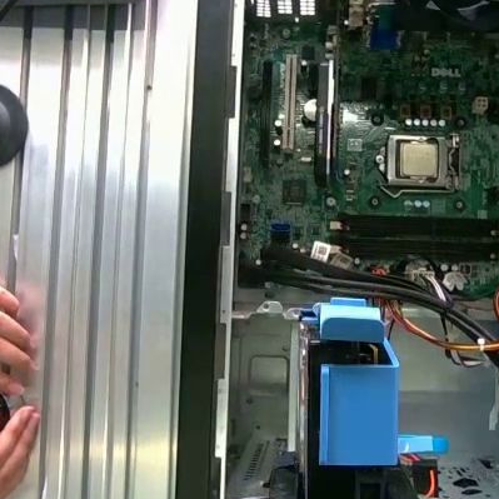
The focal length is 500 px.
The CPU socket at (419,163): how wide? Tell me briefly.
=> Looks like 4.5 cm.
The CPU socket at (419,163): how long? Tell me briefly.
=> About 6.4 cm, I think.
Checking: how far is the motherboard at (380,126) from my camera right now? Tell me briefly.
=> 44.1 cm, roughly.
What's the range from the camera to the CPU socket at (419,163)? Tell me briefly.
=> About 43.4 cm.
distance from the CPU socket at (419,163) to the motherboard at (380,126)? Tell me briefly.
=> Somewhere around 4.8 cm.
